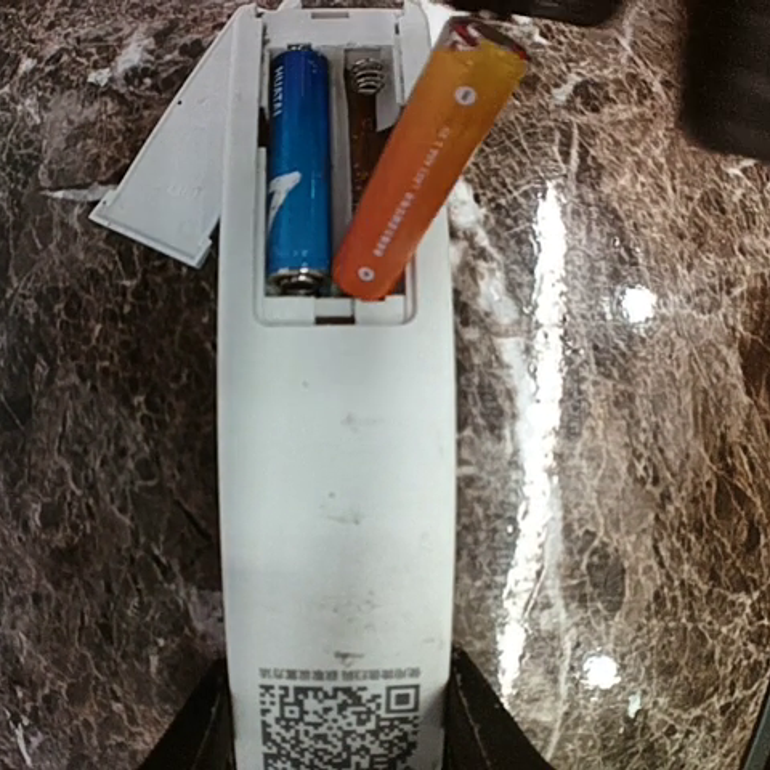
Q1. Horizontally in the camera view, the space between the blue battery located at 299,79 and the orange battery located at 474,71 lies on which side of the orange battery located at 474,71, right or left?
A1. left

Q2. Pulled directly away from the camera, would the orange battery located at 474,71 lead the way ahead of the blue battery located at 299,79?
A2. no

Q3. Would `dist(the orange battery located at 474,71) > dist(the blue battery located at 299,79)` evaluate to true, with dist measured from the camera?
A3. no

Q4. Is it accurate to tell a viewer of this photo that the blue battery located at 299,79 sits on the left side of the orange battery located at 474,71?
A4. yes

